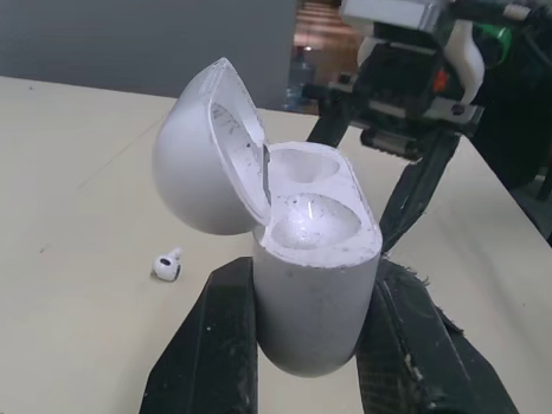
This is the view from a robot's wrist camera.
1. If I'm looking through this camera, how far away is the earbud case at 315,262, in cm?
6.9 centimetres
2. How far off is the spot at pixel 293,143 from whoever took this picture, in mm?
92 millimetres
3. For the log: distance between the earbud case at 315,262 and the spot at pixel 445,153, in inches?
6.7 inches
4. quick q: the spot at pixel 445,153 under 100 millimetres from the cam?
No
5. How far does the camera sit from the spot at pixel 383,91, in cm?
20.8 centimetres
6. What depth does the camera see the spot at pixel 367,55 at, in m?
0.210 metres
